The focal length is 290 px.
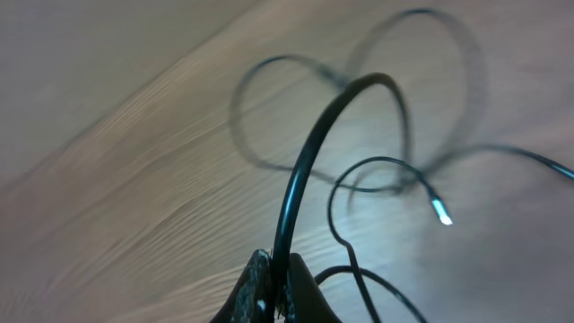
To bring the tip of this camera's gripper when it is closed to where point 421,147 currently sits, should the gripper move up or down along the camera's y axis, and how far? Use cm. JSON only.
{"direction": "up", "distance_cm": 5.0}

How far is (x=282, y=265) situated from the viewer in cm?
8.2

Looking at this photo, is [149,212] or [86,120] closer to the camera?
[149,212]

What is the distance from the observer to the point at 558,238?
285 millimetres

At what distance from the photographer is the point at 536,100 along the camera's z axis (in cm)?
31.3

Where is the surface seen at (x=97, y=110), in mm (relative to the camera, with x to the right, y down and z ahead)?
(-372, -98, 574)

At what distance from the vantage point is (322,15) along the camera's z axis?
0.436 meters

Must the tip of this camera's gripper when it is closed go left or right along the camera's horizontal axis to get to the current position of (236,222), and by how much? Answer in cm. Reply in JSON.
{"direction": "left", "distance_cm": 7.0}

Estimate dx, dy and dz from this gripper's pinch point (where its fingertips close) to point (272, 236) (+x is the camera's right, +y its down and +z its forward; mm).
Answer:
(-17, 70, 306)

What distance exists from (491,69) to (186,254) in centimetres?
48.0

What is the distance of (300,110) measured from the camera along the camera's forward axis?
16.57 inches

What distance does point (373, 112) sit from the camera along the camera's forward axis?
37.9 centimetres

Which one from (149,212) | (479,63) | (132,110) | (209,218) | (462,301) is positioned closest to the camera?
(462,301)

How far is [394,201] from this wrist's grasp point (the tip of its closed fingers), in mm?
288

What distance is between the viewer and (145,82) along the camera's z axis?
554mm

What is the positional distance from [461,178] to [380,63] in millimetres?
177

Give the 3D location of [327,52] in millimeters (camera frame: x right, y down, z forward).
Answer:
(63, -156, 421)

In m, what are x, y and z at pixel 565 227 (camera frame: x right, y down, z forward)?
(0.277, 0.066, 0.285)

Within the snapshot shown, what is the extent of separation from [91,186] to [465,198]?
629 millimetres

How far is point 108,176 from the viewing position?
0.550 meters

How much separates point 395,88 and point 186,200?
0.353 metres

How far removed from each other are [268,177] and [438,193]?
0.716ft

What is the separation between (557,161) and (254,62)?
40.4cm

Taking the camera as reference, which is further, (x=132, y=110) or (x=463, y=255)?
(x=132, y=110)

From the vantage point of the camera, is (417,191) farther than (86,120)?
No

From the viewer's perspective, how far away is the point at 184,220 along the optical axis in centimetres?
46.4

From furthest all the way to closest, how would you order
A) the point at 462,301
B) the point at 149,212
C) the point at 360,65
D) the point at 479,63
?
the point at 149,212, the point at 360,65, the point at 479,63, the point at 462,301
